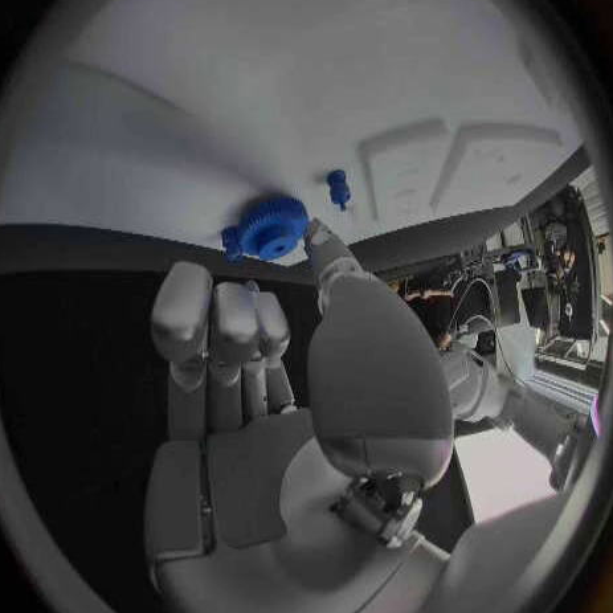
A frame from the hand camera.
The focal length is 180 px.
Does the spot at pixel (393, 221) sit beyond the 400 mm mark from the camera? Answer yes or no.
no
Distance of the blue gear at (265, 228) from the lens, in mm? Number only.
131
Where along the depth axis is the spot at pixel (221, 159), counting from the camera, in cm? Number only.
7.6
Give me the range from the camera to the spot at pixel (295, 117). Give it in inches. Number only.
2.5
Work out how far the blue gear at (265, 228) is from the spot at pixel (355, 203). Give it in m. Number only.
0.084
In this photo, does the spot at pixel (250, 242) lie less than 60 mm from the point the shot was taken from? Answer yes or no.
no
